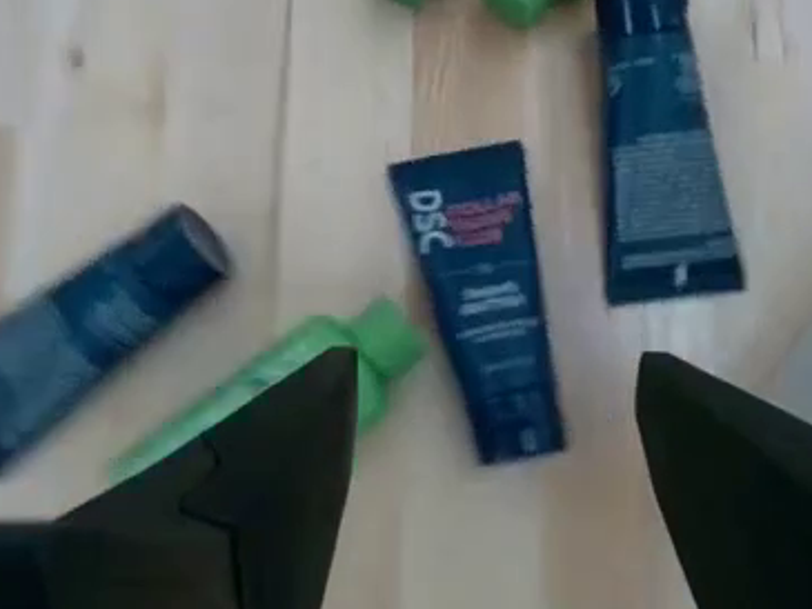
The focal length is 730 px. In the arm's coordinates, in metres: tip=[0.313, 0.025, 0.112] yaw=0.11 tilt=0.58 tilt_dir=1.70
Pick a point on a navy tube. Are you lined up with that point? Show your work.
Navy tube: at (472, 296)
Where the gripper would land: (475, 403)
Error right in the picture ~ 0.001 m
Error up in the picture ~ 0.032 m
Picture right, in the arm's axes = (cos(yaw), sin(yaw)) = (cos(0.11), sin(0.11)) = (0.994, 0.110)
Picture up, in the arm's axes = (-sin(yaw), cos(yaw)) = (-0.110, 0.994)
Move = error right * picture right + error up * picture up = 0.001 * (0.994, 0.110) + 0.032 * (-0.110, 0.994) = (-0.003, 0.032) m
Target = tip + move = (0.313, 0.025) + (-0.003, 0.032) = (0.310, 0.057) m
Length of the move = sqrt((-0.003)**2 + 0.032**2) = 0.032 m
Lined up (within 0.02 m)? 0.032 >= 0.02, so no
